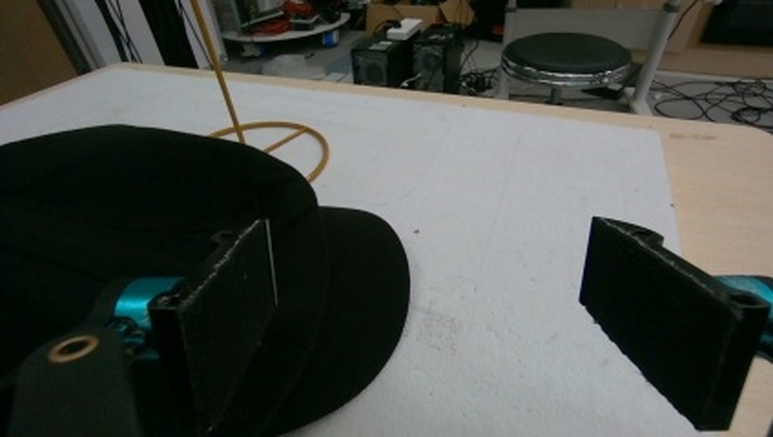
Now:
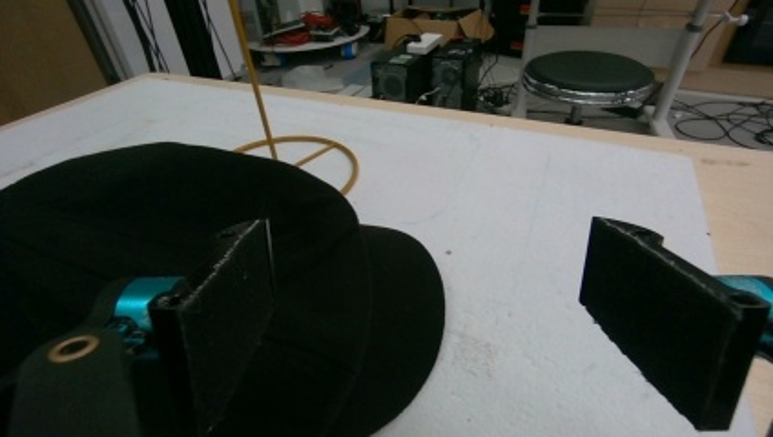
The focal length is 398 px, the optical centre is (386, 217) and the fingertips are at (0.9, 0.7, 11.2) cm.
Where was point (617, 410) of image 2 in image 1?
[576, 377]
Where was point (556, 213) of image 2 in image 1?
[525, 190]
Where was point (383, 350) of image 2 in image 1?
[346, 329]
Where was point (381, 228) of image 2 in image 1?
[349, 210]
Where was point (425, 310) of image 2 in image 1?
[389, 288]
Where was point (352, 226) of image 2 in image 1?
[310, 205]
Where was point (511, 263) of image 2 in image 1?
[478, 240]
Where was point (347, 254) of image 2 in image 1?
[303, 232]
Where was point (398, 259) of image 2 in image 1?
[361, 238]
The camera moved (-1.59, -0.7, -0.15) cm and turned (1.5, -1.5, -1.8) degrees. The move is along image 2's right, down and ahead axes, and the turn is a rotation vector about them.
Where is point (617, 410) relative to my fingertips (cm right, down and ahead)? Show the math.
Same point in image 1: (576, 377)
Lens distortion: small
With the camera's turn undone = (576, 377) rotated by (-1.5, 1.5, 1.8) degrees = (586, 398)
Disparity in x = 586 - 617 = -31 px
Pixels from centre = 586 - 386 = 200 px
Depth = (focal length * move right - pixels from centre * move ahead) / disparity = (398 * (-1.59) - 200 * (-0.15)) / (-31) = (-632.82 - (-30)) / (-31) = -602.82 / (-31) = 19.4 cm
Right of the camera: about 11.3 cm
Down from the camera: about 9.6 cm
Offset = (right, down, depth) - fingertips = (11.3, 9.6, 19.4) - (0.9, 0.7, 11.2) = (10.4, 8.9, 8.2) cm
Between the fingers? no
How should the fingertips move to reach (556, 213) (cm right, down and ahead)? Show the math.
Same point in image 1: (525, 190)
Lens distortion: small
With the camera's turn undone = (525, 190) rotated by (-1.5, 1.5, 1.8) degrees = (537, 205)
Disparity in x = 537 - 556 = -19 px
Pixels from centre = 537 - 386 = 151 px
Depth = (focal length * move right - pixels from centre * move ahead) / disparity = (398 * (-1.59) - 151 * (-0.15)) / (-19) = (-632.82 - (-22.65)) / (-19) = -610.17 / (-19) = 32.1 cm
Right of the camera = (x - centre x) * depth / focal length = (556 - 386) * 32.1 / 398 = 13.7 cm
Down from the camera = (y - centre y) * depth / focal length = (213 - 217) * 32.1 / 398 = -0.3 cm
Offset = (right, down, depth) - fingertips = (13.7, -0.3, 32.1) - (0.9, 0.7, 11.2) = (12.8, -1.0, 20.9) cm
Between the fingers? no
